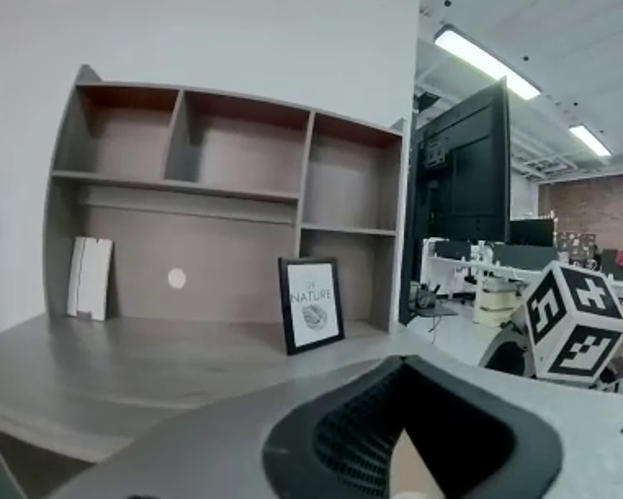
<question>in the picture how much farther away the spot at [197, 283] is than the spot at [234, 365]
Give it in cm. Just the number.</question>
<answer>20.9</answer>
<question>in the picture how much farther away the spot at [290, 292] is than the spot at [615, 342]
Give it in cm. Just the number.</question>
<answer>46.0</answer>
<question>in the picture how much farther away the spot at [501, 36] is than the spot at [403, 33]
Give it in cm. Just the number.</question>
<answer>62.7</answer>
